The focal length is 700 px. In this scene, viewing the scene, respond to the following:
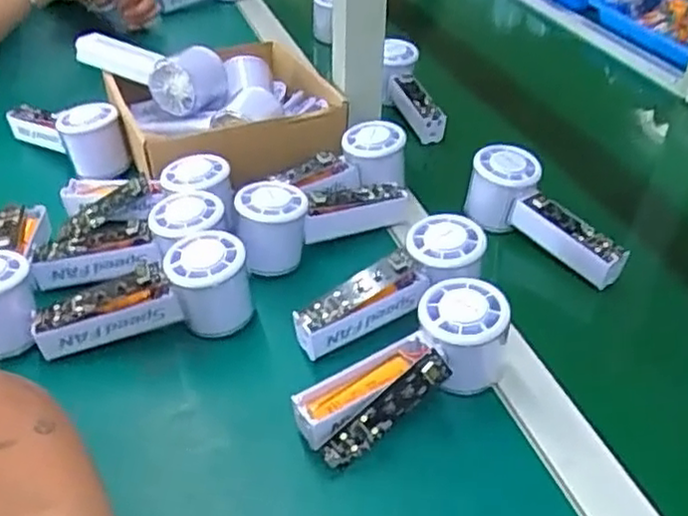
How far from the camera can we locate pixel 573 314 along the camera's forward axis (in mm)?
599

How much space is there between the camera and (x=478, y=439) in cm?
43.8

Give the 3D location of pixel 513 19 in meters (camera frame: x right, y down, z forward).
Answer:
(0.338, -0.477, 1.395)

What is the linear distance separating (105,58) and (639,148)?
28.03 inches

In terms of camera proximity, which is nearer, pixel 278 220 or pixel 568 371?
pixel 278 220

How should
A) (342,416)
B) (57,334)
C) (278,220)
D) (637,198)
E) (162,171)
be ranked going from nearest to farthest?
(342,416) < (57,334) < (278,220) < (162,171) < (637,198)

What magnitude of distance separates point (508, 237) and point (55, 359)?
38.4cm

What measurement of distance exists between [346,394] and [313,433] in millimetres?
31

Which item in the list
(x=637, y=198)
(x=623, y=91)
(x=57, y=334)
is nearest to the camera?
(x=57, y=334)

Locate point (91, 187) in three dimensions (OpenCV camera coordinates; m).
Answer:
(-0.225, -0.063, 0.620)

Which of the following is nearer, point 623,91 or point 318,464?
point 318,464

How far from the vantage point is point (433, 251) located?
50.4cm

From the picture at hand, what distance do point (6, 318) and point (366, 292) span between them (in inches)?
9.73

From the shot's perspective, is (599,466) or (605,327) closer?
(599,466)

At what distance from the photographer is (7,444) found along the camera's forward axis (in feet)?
1.005

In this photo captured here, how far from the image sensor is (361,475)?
41.8 cm

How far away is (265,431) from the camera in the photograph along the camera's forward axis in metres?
0.448

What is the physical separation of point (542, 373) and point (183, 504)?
0.254 metres

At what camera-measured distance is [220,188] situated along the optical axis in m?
0.552

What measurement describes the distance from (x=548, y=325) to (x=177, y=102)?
41.1 cm

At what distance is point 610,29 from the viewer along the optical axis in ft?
3.597

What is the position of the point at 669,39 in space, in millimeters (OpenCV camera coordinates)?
(452, -303, 969)

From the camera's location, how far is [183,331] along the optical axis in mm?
503
